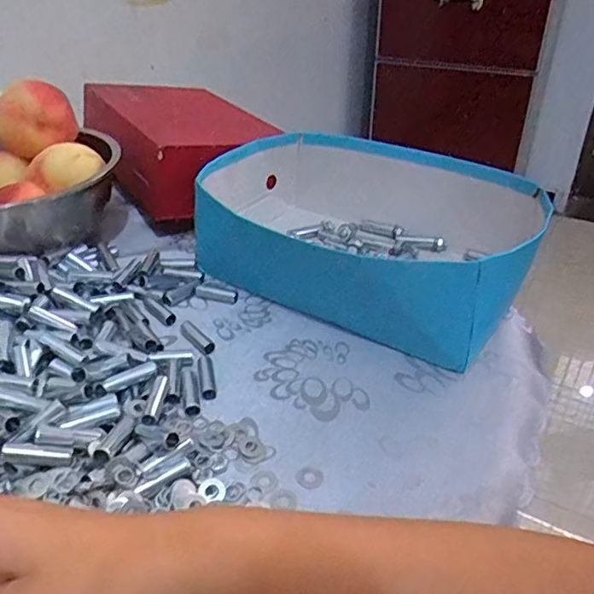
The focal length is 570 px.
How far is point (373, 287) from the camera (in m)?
0.502
